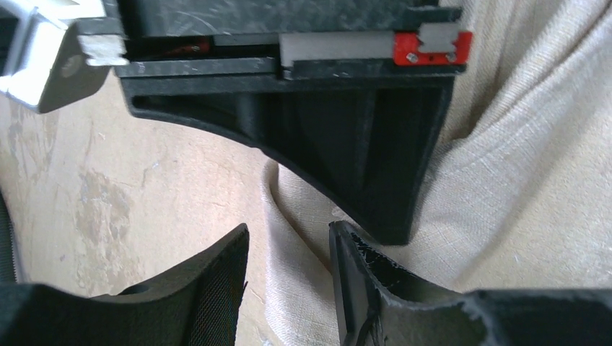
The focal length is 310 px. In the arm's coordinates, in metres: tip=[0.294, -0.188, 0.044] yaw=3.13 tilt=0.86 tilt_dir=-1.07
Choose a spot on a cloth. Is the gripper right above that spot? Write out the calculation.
Cloth: pixel (513, 223)
Spot straight below the gripper: (319, 217)
Gap right in the image ≈ 0.090 m
Gap up in the image ≈ 0.006 m
Image right, in the arm's axes = (cos(yaw), sin(yaw)) = (cos(3.13), sin(3.13)) = (-1.000, 0.012)
Image up, in the arm's axes = (-sin(yaw), cos(yaw)) = (-0.012, -1.000)
Move = gap right * image right + gap up * image up = 0.090 * (-1.000, 0.012) + 0.006 * (-0.012, -1.000) = (-0.090, -0.005) m
New position = tip + move = (0.294, -0.188) + (-0.090, -0.005) = (0.204, -0.193) m
Length of the move = sqrt((-0.090)^2 + (-0.005)^2) = 0.090 m
Lined up (within 0.02 m)? 0.090 >= 0.02, so no
